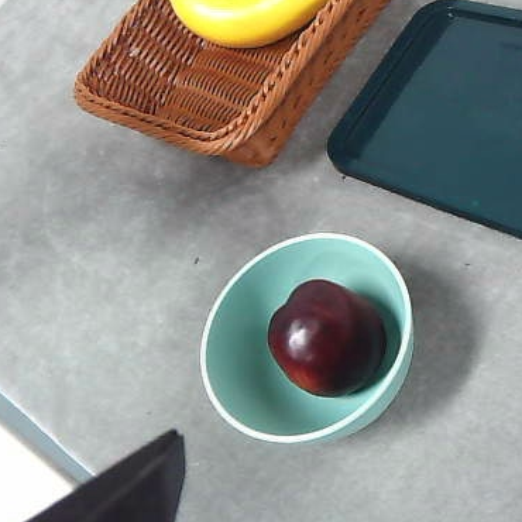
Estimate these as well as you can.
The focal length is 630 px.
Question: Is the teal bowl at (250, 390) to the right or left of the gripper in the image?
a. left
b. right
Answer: a.

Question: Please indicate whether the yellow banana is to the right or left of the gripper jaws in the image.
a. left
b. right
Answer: a.

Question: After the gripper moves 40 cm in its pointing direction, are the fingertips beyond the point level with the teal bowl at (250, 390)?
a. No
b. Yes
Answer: b.

